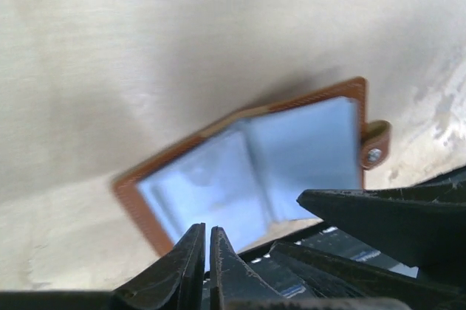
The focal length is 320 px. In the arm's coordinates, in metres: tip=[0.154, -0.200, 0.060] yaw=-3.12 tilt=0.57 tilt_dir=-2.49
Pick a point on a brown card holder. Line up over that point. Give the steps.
Brown card holder: pixel (373, 133)
Going straight down, the gripper lands at: (175, 187)
Offset right in the picture ≈ 0.126 m
Offset up in the picture ≈ 0.020 m
Picture right, in the arm's axes = (cos(yaw), sin(yaw)) = (cos(-3.12), sin(-3.12)) = (-1.000, -0.022)
Picture up, in the arm's axes = (-sin(yaw), cos(yaw)) = (0.022, -1.000)
Move = offset right × picture right + offset up × picture up = 0.126 × (-1.000, -0.022) + 0.020 × (0.022, -1.000) = (-0.126, -0.023) m
Target = tip + move = (0.154, -0.200) + (-0.126, -0.023) = (0.028, -0.223) m
Distance to move = √((-0.126)² + (-0.023)²) = 0.128 m
Already lined up (within 0.02 m)? 0.128 ≥ 0.02, so no
